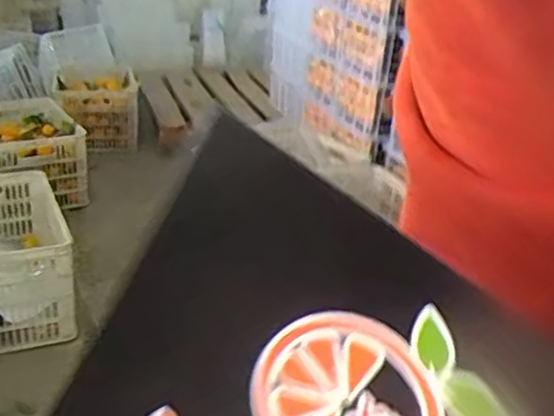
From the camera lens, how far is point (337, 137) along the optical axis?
86.17 inches

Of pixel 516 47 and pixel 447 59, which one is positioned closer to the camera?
pixel 516 47

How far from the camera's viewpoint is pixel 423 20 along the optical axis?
0.715 feet

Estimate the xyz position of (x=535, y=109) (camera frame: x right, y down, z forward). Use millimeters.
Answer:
(75, -29, 203)

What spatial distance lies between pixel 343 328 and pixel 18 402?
54.26 inches

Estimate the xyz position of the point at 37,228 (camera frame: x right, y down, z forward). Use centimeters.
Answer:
(-68.5, 5.9, 191.4)

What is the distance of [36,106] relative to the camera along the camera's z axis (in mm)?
2401

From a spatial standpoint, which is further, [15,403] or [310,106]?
[310,106]

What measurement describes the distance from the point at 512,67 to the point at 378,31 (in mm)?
1900

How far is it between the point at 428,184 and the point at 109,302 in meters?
1.567

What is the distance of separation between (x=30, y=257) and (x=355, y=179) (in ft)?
3.033

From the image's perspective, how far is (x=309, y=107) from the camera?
236.4 centimetres

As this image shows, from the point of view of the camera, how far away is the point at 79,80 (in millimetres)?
2696

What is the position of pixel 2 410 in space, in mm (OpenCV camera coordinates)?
(-588, 433, 1425)

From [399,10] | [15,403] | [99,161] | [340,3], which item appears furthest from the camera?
[99,161]

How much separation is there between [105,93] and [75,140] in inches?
22.68

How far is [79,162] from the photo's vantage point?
217.5 cm

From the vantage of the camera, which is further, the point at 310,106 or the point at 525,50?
the point at 310,106

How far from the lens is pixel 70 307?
156.6 cm

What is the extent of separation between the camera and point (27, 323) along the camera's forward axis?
154.7cm

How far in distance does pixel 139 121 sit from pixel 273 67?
22.30 inches

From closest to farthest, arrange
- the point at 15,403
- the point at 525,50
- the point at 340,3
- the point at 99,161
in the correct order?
the point at 525,50
the point at 15,403
the point at 340,3
the point at 99,161

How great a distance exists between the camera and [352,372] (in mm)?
215
